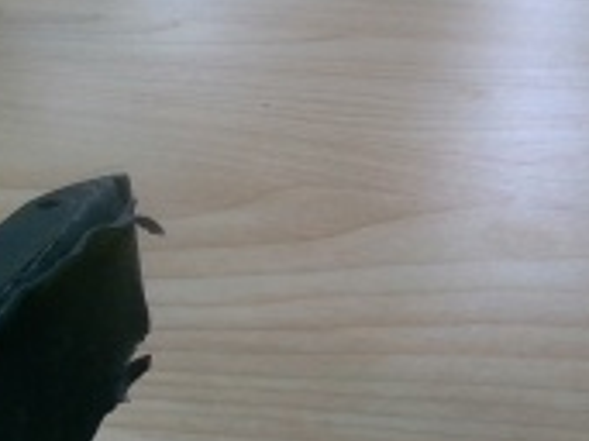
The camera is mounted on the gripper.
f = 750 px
nearer to lens (the surface at 552,332 / the surface at 198,239): surface at 552,332
depth at the surface at 514,380 (cm): 16.0
closest to lens, the surface at 480,146 or the surface at 528,308: surface at 528,308
the surface at 53,111 camera distance (cm): 25.7
camera range to the surface at 521,236 (cm): 19.5
